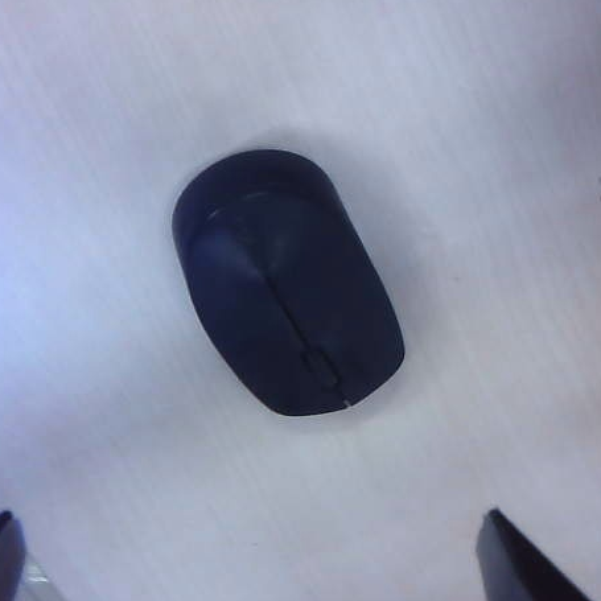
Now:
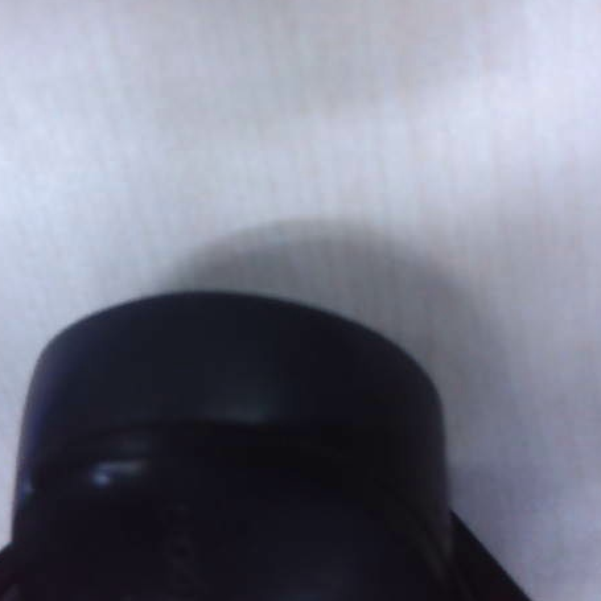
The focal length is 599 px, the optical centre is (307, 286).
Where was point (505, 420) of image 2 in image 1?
[387, 211]
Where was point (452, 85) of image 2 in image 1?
[324, 76]
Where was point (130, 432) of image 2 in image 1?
[238, 220]
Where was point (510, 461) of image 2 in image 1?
[395, 231]
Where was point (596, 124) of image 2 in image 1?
[379, 78]
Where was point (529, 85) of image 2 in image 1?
[351, 69]
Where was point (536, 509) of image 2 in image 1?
[414, 252]
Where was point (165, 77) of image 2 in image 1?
[216, 99]
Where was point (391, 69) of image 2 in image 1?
[301, 75]
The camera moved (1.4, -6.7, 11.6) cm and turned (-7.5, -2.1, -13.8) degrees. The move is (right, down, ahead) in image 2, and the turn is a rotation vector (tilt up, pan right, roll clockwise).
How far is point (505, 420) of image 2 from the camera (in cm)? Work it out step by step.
In image 1: (387, 211)
Lens distortion: small
Without the rotation = (387, 211) rotated by (7.5, 2.1, 13.8) degrees = (437, 154)
Disparity in y = 154 - 420 = -266 px
Pixels from centre = 154 - 286 = -132 px
Depth = (focal length * move down - pixels from centre * move ahead) / disparity = (599 * (-6.7) - (-132) * 11.6) / (-266) = (-4013.3 - (-1531.2)) / (-266) = -2482.1 / (-266) = 9.3 cm
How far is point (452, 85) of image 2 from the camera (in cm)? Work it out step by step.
In image 1: (324, 76)
Lens distortion: small
Without the rotation = (324, 76) rotated by (7.5, 2.1, 13.8) degrees = (410, -3)
Disparity in y = -3 - 85 = -88 px
Pixels from centre = -3 - 286 = -289 px
Depth = (focal length * move down - pixels from centre * move ahead) / disparity = (599 * (-6.7) - (-289) * 11.6) / (-88) = (-4013.3 - (-3352.4)) / (-88) = -660.9 / (-88) = 7.5 cm
